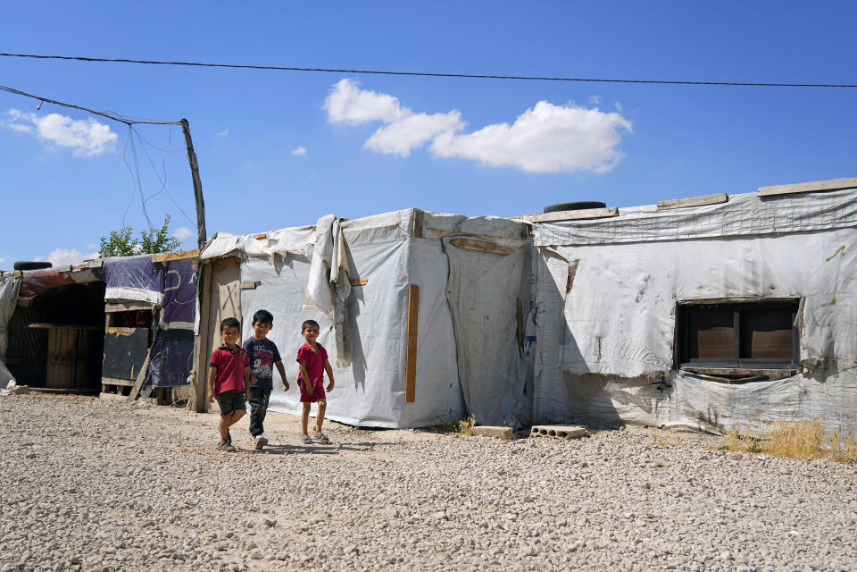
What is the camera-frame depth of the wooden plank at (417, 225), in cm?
850.0
